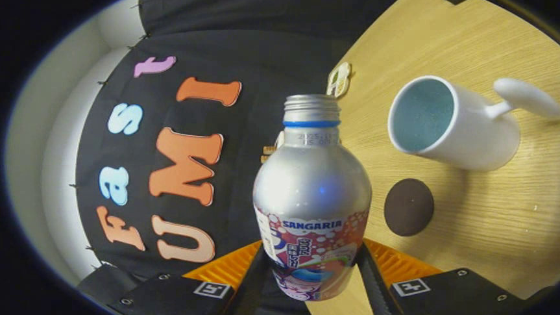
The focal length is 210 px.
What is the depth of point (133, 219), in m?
0.626
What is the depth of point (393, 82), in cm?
28.5
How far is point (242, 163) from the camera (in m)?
0.714
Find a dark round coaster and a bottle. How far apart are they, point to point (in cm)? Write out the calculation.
Dark round coaster: at (408, 204), depth: about 22.4 cm
Bottle: at (313, 191), depth: about 9.0 cm
Offset in the image plane: about 12.2 cm
Depth offset = 22.4 - 9.0 = 13.4 cm
Distance = sqrt(offset in the image plane^2 + depth offset^2) = sqrt(12.2^2 + 13.4^2) = 18.1 cm
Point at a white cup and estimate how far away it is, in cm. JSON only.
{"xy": [448, 128], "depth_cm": 9.6}
